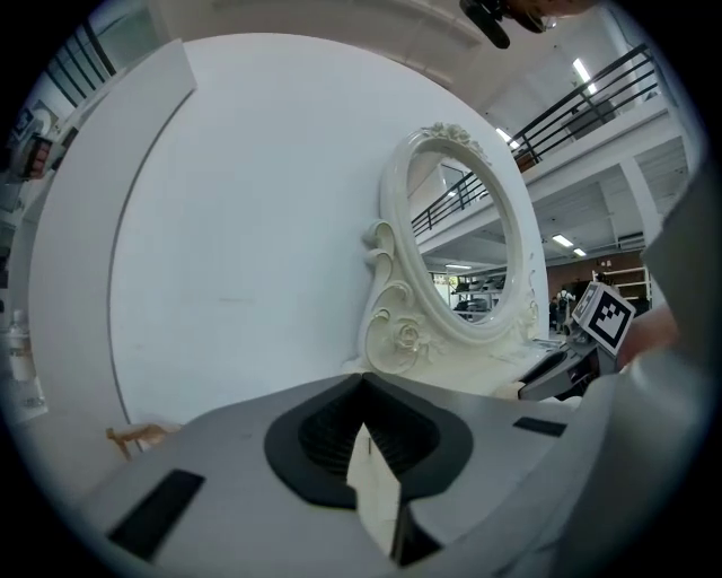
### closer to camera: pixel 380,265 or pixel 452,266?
pixel 380,265

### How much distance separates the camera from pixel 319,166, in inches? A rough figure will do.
roughly 14 inches

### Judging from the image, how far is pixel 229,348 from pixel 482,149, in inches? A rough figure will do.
roughly 37 inches

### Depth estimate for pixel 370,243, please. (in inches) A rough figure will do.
roughly 14 inches

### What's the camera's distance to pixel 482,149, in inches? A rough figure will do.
roughly 17 inches

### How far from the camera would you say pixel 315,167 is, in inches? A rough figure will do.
roughly 14 inches

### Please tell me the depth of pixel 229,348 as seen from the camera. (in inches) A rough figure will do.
roughly 11 inches

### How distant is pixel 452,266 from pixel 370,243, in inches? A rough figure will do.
roughly 190 inches

